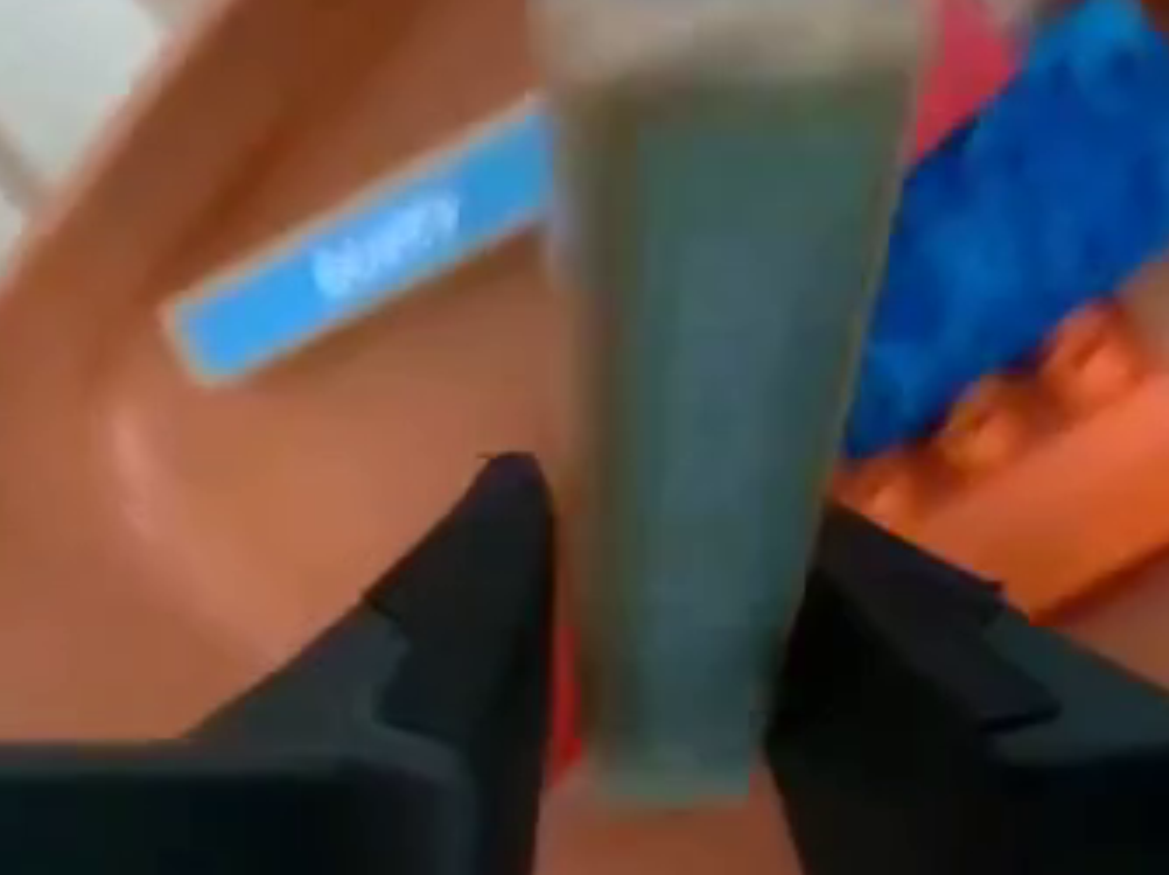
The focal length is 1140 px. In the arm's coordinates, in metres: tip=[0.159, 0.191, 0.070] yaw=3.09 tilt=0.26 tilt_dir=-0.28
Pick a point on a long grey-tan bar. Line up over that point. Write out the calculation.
Long grey-tan bar: at (719, 201)
Spot straight below the gripper: (652, 501)
Error right in the picture ≈ 0.009 m
Error up in the picture ≈ 0.040 m
Picture right, in the arm's axes = (cos(yaw), sin(yaw)) = (cos(3.09), sin(3.09)) = (-0.999, 0.052)
Picture up, in the arm's axes = (-sin(yaw), cos(yaw)) = (-0.052, -0.999)
Move = error right * picture right + error up * picture up = 0.009 * (-0.999, 0.052) + 0.040 * (-0.052, -0.999) = (-0.011, -0.039) m
New position = tip + move = (0.159, 0.191) + (-0.011, -0.039) = (0.148, 0.152) m
Length of the move = sqrt((-0.011)^2 + (-0.039)^2) = 0.041 m
Lined up before the move (within 0.02 m)? 0.041 >= 0.02, so no
